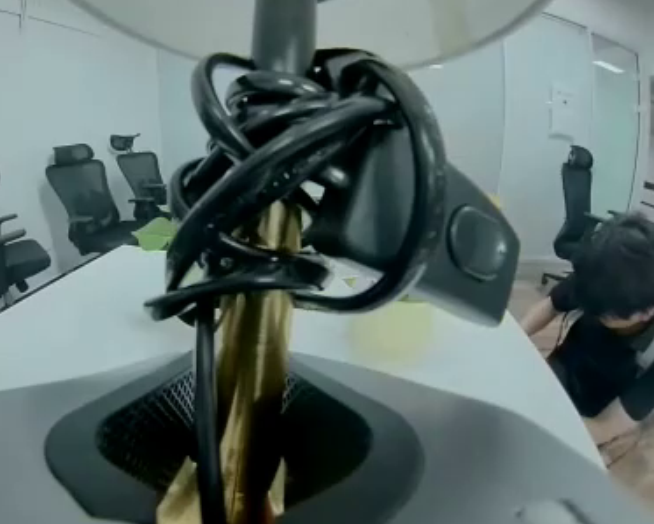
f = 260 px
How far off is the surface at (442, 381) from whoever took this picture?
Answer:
310 millimeters.
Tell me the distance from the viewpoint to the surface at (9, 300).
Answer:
747 millimeters.
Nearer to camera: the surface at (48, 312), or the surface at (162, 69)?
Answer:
The surface at (48, 312).
